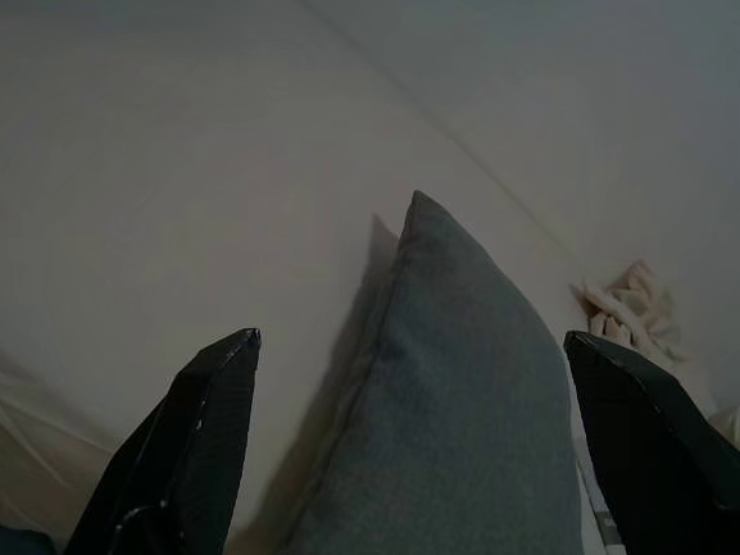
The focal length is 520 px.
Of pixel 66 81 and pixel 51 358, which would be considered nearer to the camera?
pixel 51 358

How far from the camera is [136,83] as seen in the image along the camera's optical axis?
0.51m

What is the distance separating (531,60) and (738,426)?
2.051 ft

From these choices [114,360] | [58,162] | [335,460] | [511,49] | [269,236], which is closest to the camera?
[335,460]

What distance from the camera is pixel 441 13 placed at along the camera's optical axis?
846mm

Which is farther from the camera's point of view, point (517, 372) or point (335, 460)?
point (517, 372)

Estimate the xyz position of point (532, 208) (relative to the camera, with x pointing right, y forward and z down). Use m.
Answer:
(0.304, 0.968, -0.129)

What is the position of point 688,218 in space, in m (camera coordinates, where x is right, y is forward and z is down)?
(0.551, 0.895, -0.102)

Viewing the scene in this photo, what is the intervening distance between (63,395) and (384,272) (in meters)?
0.32

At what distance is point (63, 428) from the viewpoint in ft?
1.05

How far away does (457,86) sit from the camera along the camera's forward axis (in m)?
0.90

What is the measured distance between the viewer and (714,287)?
939 millimetres

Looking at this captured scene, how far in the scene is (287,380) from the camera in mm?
401

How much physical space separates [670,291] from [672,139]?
289 mm

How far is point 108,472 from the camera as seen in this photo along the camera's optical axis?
0.07 m

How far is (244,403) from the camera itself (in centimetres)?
10.3

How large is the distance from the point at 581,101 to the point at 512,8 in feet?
0.62

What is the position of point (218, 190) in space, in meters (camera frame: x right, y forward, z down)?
(-0.141, 0.484, -0.081)

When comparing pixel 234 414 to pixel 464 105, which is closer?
pixel 234 414

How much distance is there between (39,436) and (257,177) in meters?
0.30

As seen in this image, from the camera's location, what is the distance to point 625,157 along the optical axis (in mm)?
876

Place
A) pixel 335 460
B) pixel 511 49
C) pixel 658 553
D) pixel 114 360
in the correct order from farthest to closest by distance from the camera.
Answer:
pixel 511 49 → pixel 114 360 → pixel 335 460 → pixel 658 553

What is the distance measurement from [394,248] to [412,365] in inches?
10.23
